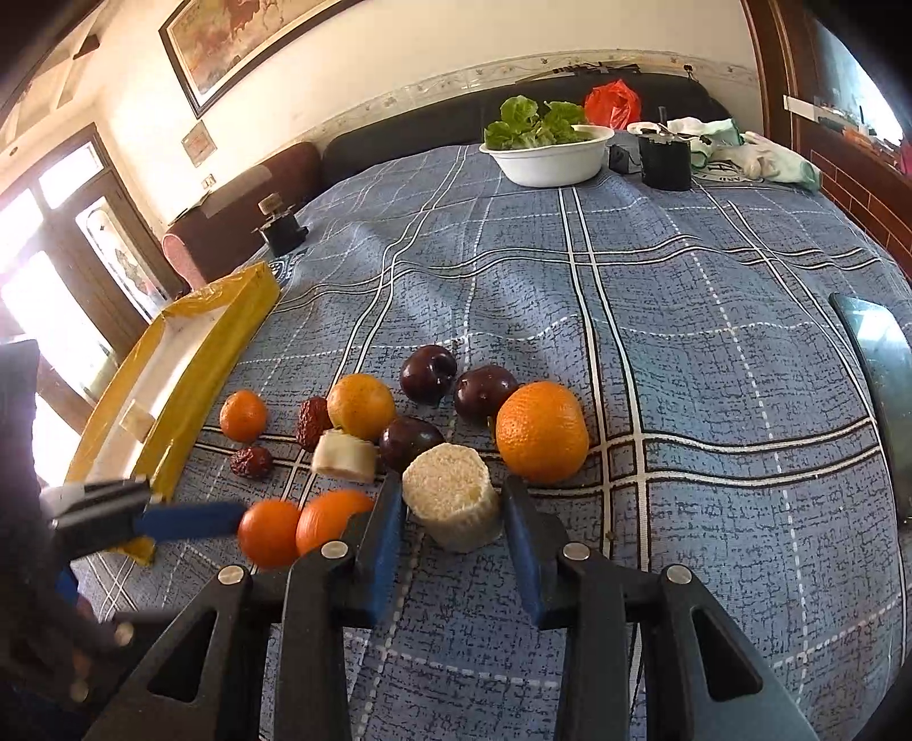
Using the camera axes x right, y down, z forward, what are the x, y, z coordinates of the pale fruit chunk in metres? (0.000, 0.032, 0.106)
